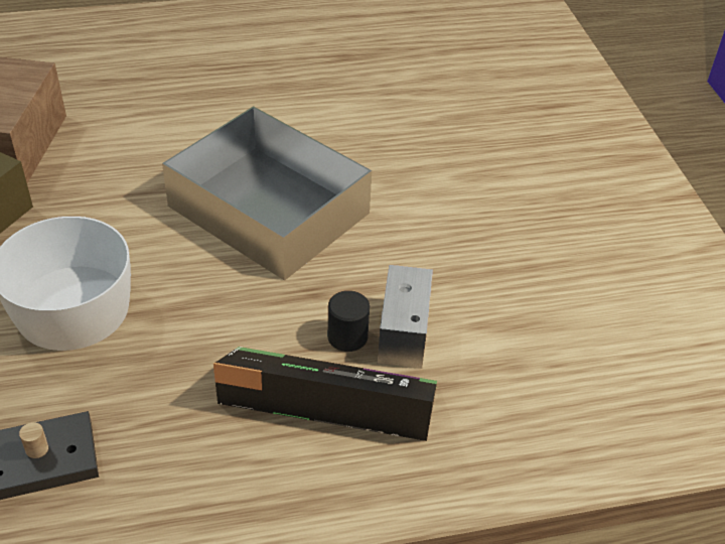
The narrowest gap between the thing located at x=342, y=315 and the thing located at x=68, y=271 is 14.9 centimeters.
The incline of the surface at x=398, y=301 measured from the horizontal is 0°.
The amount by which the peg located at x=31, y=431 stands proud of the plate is 1.9 centimeters.
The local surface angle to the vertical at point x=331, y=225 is 0°.
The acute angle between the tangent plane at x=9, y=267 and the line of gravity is 7°.
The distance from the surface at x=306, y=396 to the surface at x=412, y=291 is 11.7 centimeters.
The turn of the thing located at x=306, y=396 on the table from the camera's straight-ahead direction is 81°.
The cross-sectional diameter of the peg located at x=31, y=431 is 1.5 centimeters.
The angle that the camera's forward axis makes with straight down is 45°.
